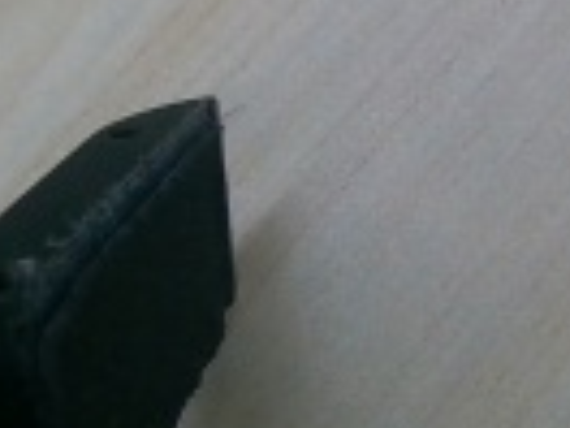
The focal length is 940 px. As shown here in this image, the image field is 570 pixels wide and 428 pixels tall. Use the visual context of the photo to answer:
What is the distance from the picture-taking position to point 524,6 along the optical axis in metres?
0.115

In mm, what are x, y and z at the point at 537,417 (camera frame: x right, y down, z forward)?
(26, 21, 97)

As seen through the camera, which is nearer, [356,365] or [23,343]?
[23,343]

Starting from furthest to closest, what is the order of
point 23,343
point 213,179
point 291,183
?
point 291,183 > point 213,179 > point 23,343

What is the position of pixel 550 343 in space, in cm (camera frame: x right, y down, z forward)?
(2.8, 1.4, 10.0)

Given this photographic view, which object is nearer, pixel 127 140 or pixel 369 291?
pixel 127 140

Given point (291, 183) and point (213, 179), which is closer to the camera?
point (213, 179)

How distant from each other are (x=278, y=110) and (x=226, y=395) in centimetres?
3.4

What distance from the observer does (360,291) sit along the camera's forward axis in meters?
0.106

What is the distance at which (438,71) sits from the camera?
0.114 meters

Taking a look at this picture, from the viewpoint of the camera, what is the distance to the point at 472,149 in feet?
0.359

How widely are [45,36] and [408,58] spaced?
4.6 cm

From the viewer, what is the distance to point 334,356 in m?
0.105

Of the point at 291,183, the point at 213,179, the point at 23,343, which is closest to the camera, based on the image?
the point at 23,343

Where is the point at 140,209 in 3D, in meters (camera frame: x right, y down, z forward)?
(-0.011, -0.001, 0.078)

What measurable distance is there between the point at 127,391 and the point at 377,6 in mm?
62

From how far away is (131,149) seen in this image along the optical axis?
0.272 ft

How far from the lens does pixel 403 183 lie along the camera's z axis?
0.360 feet

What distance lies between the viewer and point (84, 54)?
4.92 inches

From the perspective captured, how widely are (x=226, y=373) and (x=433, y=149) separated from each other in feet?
0.110

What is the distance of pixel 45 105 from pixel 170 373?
0.052 meters

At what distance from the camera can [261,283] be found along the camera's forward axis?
0.109 meters
